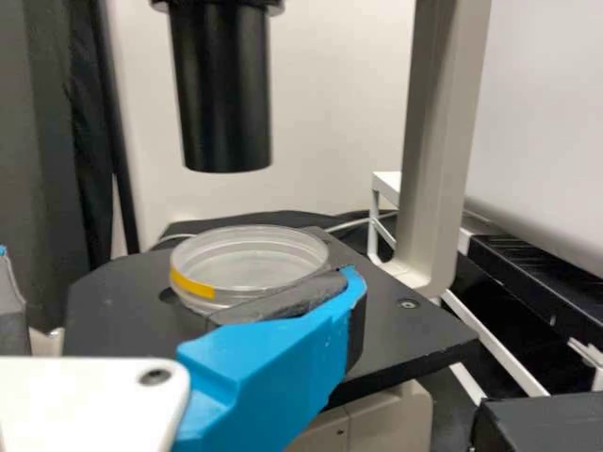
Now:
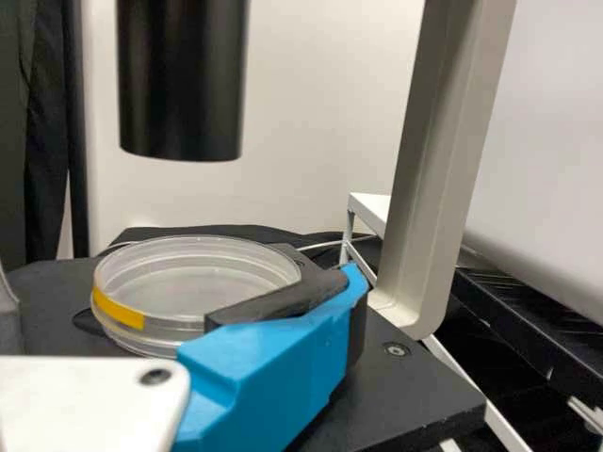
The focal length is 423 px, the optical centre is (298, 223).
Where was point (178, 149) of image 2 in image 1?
[225, 164]
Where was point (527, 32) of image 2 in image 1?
[518, 17]
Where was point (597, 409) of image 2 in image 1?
[591, 346]
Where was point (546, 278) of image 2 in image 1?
[547, 238]
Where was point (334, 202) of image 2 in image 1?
[360, 182]
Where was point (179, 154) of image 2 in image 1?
[228, 168]
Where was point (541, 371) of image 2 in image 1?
[546, 319]
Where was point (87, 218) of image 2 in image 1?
[134, 217]
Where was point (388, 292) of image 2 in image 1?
[404, 260]
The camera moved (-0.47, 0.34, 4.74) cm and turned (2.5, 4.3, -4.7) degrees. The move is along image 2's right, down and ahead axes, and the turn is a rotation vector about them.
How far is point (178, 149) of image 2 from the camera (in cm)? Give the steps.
Match in image 1: (225, 164)
Lens distortion: small
With the camera's turn undone = (225, 164) rotated by (-2.5, -4.3, 4.7) degrees = (197, 175)
Shift in y = 175 − 149 = 26 px
Pixels from centre = 175 − 223 = -48 px
Depth = (focal length × move down − pixels from centre × move ahead) ÷ shift = (423 × 0.34 − (-48) × 4.74) ÷ 26 = (143.82 − (-227.52)) ÷ 26 = 371.34 ÷ 26 = 14.3 cm
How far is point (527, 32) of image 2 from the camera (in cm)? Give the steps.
Match in image 1: (518, 17)
Lens distortion: small
With the camera's turn undone = (518, 17) rotated by (-2.5, -4.3, 4.7) degrees = (490, 63)
Shift in x = 490 − 527 = -37 px
Pixels from centre = 490 − 298 = 192 px
Depth = (focal length × move right − pixels from centre × move ahead) ÷ shift = (423 × (-0.47) − 192 × 4.74) ÷ (-37) = (-198.81 − 910.08) ÷ (-37) = -1108.89 ÷ (-37) = 30.0 cm
